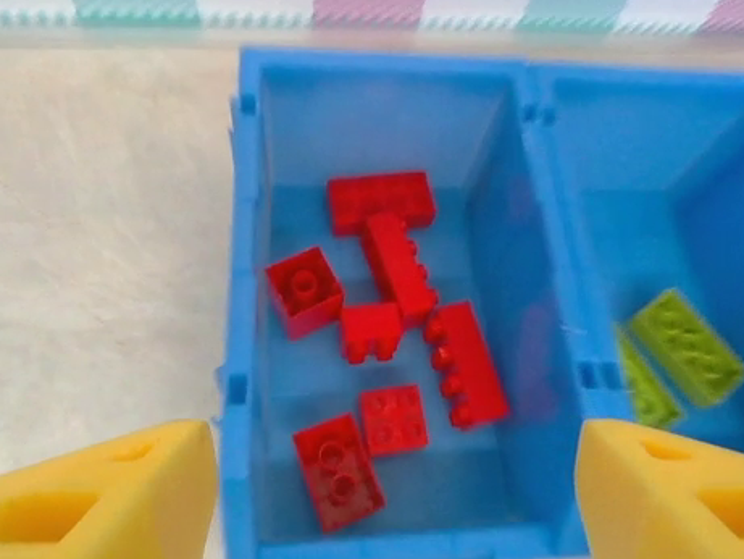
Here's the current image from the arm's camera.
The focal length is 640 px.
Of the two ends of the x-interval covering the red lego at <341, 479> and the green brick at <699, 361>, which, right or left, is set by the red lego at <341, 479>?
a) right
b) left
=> b
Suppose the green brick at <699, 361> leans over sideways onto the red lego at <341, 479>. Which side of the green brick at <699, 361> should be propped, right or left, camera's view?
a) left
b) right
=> a
